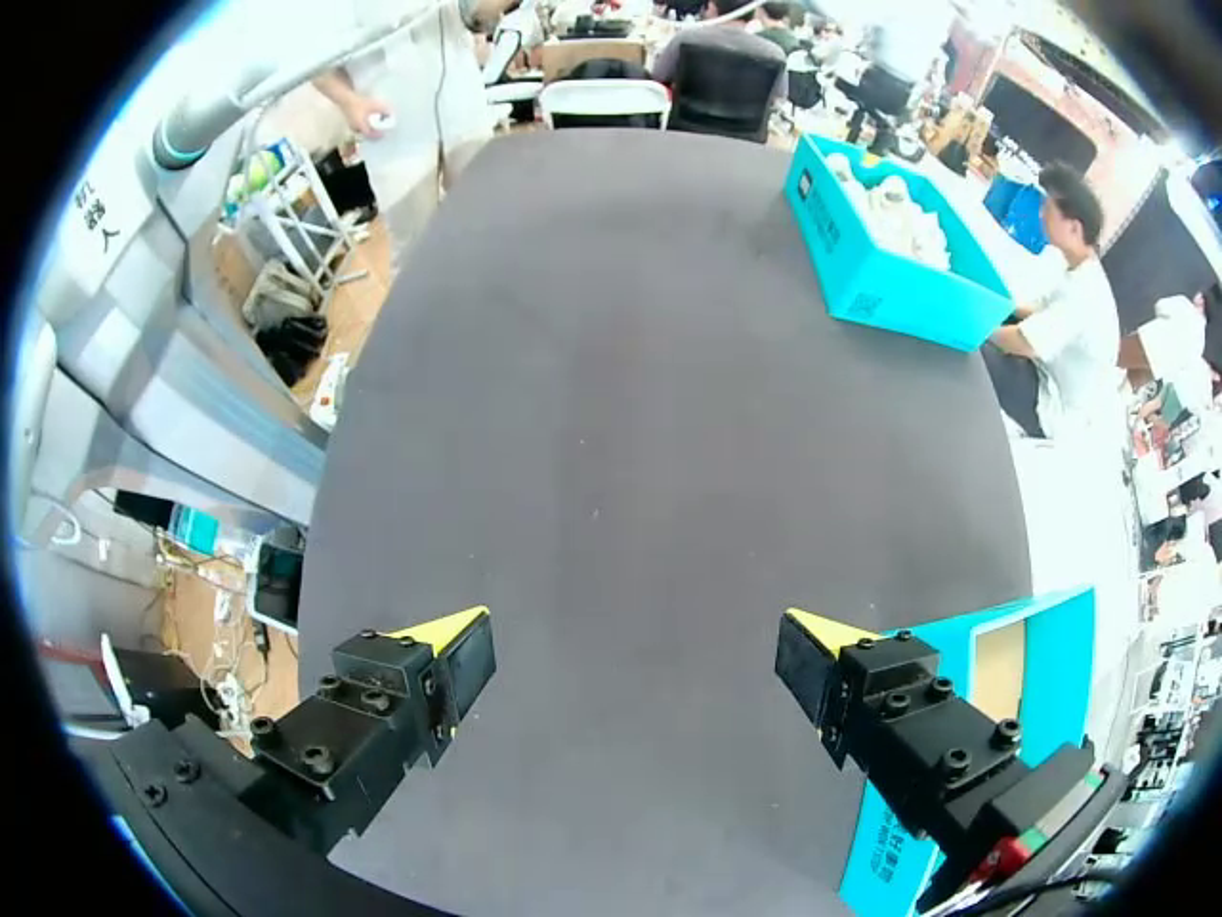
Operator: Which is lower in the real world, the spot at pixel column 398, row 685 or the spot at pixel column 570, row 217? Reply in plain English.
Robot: The spot at pixel column 570, row 217 is lower.
